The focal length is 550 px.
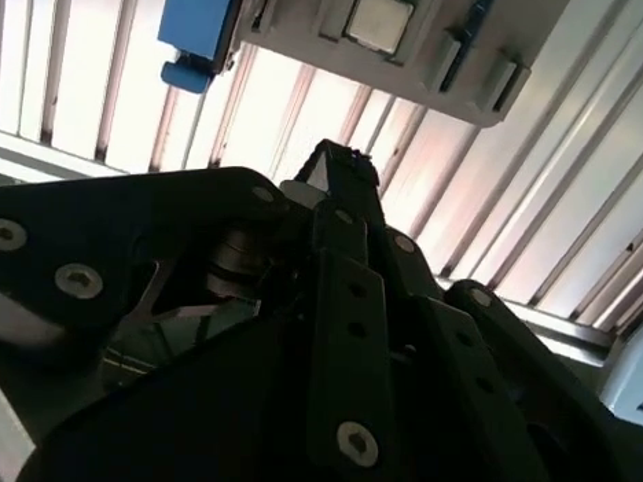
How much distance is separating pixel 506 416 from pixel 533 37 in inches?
12.03

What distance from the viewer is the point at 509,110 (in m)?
0.333

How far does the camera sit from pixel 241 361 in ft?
0.255

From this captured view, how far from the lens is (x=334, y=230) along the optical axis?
115mm

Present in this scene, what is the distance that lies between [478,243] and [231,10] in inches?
11.73

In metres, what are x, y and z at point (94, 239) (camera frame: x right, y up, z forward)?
(-0.034, 0.000, 0.081)

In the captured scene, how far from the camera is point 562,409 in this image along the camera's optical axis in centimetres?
10.1

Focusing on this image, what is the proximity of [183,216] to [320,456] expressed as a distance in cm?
5.1

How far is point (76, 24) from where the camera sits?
33.4 cm

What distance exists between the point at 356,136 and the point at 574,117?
0.146 meters

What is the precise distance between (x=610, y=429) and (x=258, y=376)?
0.207 ft

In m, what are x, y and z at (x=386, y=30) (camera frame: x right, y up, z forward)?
(0.038, 0.124, 0.316)

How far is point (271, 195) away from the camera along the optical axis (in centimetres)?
11.5

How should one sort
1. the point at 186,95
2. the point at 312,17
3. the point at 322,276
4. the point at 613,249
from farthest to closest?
the point at 613,249 > the point at 186,95 > the point at 312,17 > the point at 322,276

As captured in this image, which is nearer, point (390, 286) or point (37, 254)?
point (37, 254)

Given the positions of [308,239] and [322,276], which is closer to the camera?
[322,276]

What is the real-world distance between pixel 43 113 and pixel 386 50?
0.241 metres

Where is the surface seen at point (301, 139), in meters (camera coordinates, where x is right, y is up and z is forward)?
(-0.014, 0.071, 0.377)

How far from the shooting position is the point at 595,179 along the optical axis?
1.280ft

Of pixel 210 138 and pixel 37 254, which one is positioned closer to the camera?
pixel 37 254

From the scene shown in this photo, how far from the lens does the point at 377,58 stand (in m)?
0.332

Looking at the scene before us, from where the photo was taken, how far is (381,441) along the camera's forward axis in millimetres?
68

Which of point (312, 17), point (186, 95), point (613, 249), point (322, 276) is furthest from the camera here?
point (613, 249)
